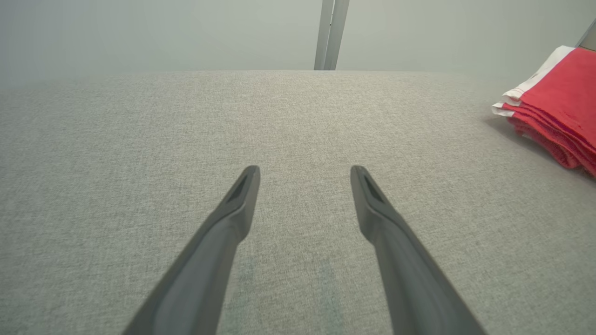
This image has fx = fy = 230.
### Which of the point at 347,39 and the point at 108,172 is at the greater distance from the camera? Format: JSON
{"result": "point at 347,39"}

### What's the range from the camera to the point at 477,205? [cm] Format: JSON
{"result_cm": 19.0}

### depth check: the point at 230,163 vs the point at 446,144, which is farther
Format: JSON
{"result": "point at 446,144"}

### Check whether the distance from the camera to the point at 107,165 exceeds 25 cm. Format: JSON
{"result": false}

### Where along the depth axis is the point at 175,50, counting from the camera? [cm] Format: JSON
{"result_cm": 58.0}

### Any idea how far the point at 107,165 is from the point at 347,39? [cm] Format: JSON
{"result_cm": 67.8}

### How far does the point at 175,50 sit from the point at 230,163? [cm] Format: JSON
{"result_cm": 54.6}

